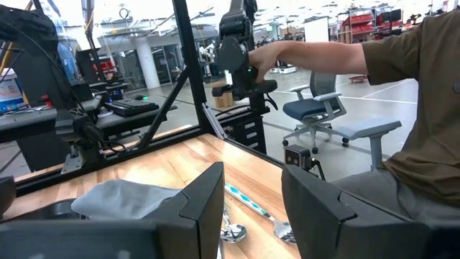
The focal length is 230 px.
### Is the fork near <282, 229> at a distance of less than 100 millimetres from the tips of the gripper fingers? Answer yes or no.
no

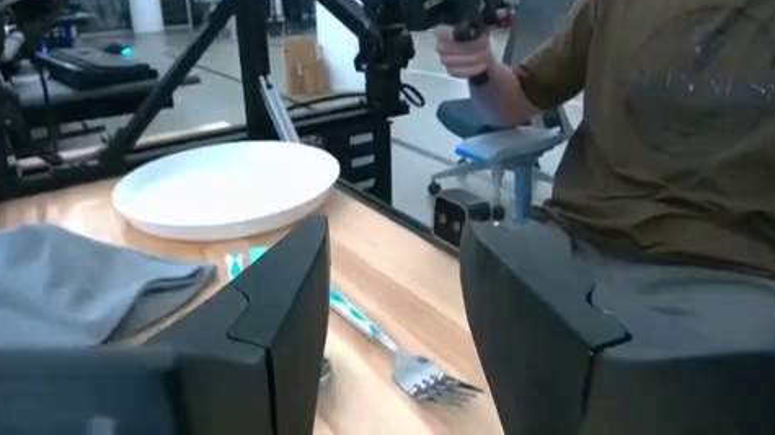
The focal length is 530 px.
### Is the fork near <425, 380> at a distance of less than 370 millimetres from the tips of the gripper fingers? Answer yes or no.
yes

